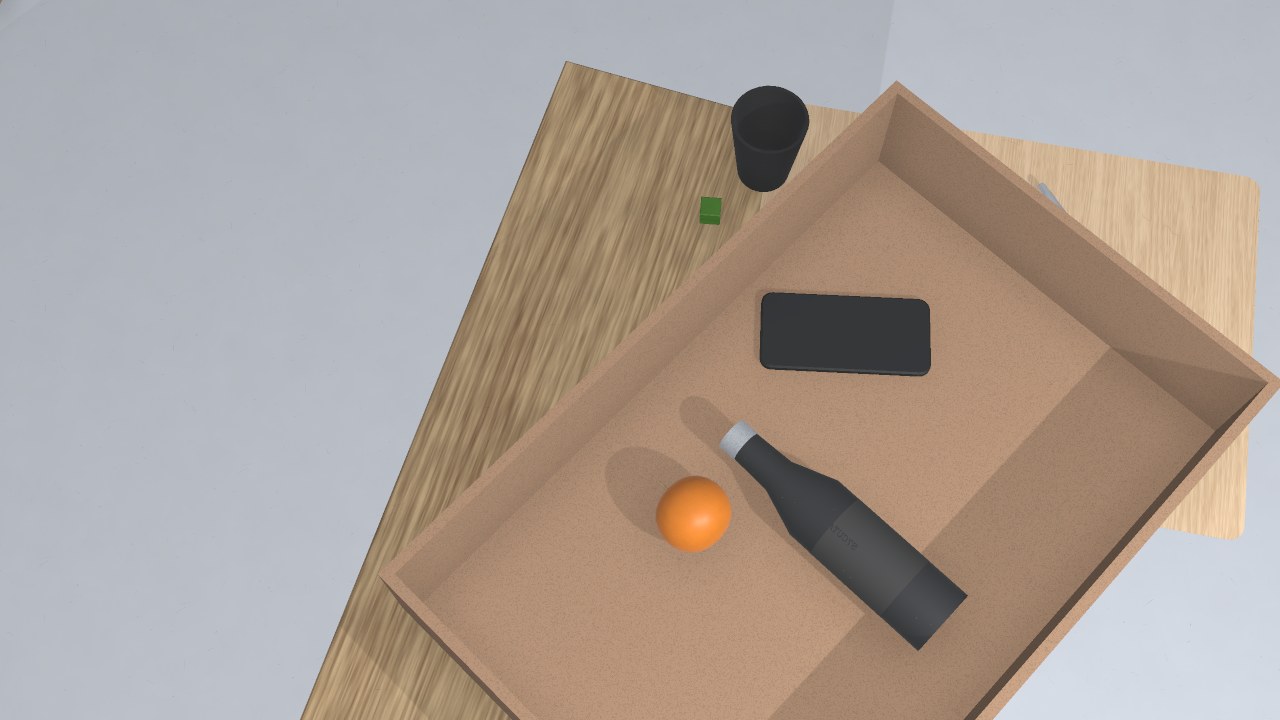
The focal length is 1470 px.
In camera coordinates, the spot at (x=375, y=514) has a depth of 2.02 meters.
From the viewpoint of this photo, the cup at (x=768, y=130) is 1.35 meters away.
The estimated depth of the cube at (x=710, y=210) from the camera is 1.33 meters.
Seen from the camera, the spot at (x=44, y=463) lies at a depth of 2.05 meters.
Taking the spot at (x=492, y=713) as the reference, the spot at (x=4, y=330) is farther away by 0.94 meters.
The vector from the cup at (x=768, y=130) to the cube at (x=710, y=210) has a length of 0.09 meters.
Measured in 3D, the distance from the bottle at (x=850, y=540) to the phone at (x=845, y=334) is 0.21 meters.
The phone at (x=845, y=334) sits 1.29 meters from the camera.
